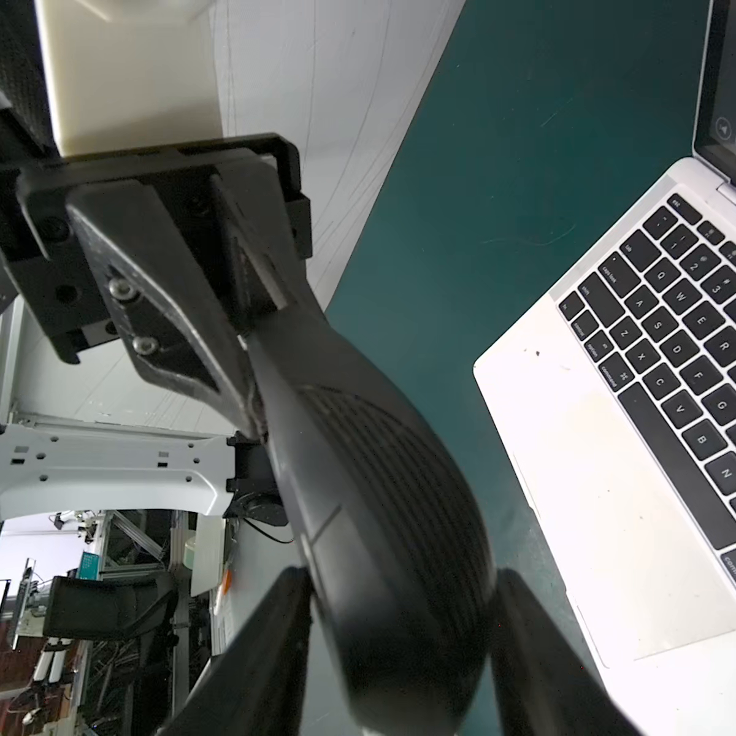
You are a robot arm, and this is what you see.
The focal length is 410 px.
[request] How far forward of the tool tip is the silver laptop at (723, 389), along the tool axis?
[1] 2 inches
[2] 5 inches
[3] 3 inches
[reply] 2
[request] Which way is the silver laptop at (723, 389) from the gripper, left or right?
[1] left
[2] right
[reply] 2
